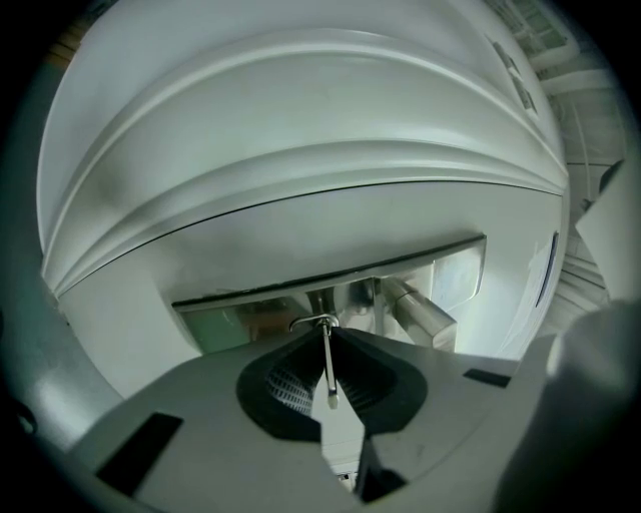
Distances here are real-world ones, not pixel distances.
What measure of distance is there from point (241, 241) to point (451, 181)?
0.583ft

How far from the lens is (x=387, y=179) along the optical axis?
96 mm

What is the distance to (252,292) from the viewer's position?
0.104 meters

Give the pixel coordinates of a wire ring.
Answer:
[314, 322]

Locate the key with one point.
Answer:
(330,369)

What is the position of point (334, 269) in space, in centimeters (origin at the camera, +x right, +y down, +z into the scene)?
(0.8, 1.0, 10.8)

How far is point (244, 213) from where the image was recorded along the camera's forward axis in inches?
3.59

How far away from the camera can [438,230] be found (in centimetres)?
11.2

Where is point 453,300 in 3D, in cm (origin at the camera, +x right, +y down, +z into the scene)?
(13.4, 4.7, 12.4)

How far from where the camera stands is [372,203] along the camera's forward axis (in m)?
0.100

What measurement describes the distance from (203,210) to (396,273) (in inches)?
5.60

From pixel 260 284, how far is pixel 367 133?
12.4cm

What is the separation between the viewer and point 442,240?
4.52 inches

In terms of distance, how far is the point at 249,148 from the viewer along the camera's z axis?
2.93 inches

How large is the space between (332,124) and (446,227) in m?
0.124

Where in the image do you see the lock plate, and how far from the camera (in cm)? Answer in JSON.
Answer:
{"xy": [456, 277], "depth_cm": 11.7}

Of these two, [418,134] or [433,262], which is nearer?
[418,134]

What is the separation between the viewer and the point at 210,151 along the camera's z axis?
0.229 feet

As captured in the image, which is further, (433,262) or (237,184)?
(433,262)
